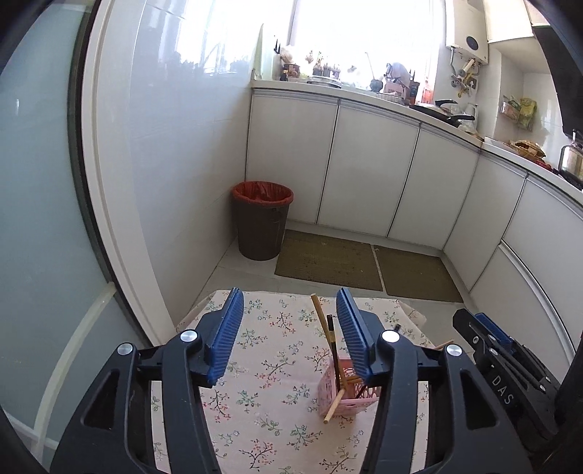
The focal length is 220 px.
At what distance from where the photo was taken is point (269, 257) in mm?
1027

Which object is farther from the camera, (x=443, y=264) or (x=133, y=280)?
(x=443, y=264)

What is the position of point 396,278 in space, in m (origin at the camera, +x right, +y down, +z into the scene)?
(0.517, 0.197, 1.016)

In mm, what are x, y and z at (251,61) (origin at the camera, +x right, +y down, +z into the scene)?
(-174, -760, 735)

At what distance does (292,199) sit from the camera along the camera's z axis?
921mm

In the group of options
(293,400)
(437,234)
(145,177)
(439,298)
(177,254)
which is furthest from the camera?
(437,234)

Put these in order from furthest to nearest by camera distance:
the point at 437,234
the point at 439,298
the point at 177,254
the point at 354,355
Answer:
the point at 437,234, the point at 439,298, the point at 177,254, the point at 354,355

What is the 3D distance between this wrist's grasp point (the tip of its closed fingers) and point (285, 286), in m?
0.786

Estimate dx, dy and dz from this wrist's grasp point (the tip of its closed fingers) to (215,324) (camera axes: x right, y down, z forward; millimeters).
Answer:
(-32, 2, -44)

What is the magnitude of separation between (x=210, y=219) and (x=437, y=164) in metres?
1.070

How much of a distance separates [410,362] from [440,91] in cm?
180.9

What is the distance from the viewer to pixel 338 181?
1.043 metres

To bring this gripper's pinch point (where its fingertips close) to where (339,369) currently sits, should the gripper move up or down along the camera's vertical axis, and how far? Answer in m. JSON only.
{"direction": "down", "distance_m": 0.156}

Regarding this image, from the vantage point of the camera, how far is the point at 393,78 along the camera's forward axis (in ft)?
3.184

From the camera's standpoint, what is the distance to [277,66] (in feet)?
3.613

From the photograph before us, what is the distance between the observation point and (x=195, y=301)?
765 mm

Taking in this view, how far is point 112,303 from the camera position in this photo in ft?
0.757

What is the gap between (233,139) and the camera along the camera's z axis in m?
0.831

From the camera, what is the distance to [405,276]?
1031mm

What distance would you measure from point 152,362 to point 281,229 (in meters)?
0.922

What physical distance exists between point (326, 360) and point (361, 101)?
964 millimetres

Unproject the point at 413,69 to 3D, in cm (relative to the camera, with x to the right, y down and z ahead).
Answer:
(88.2, -122.3, 109.9)

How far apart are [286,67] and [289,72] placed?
0.038 meters

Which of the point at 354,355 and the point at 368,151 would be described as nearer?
the point at 354,355

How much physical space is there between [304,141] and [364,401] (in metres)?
0.985

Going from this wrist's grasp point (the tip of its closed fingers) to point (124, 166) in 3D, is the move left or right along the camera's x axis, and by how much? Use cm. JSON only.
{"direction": "left", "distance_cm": 20.3}
